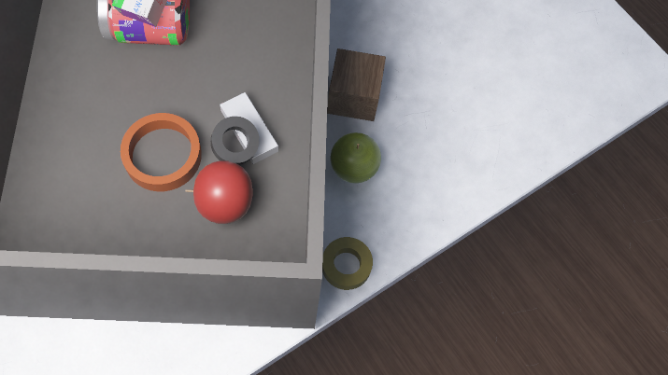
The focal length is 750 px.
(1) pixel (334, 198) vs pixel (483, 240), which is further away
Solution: pixel (483, 240)
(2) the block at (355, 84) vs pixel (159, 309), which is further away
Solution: block at (355, 84)
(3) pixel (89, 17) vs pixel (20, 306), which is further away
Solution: pixel (89, 17)
